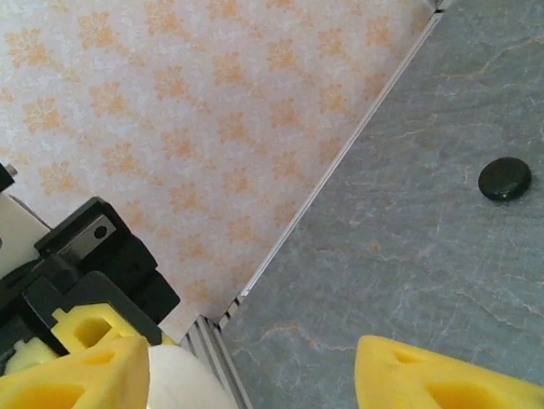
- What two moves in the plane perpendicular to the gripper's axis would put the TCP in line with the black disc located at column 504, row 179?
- Right 25.8 centimeters, down 9.8 centimeters.
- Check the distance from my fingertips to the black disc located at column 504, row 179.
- 42.5 centimeters.
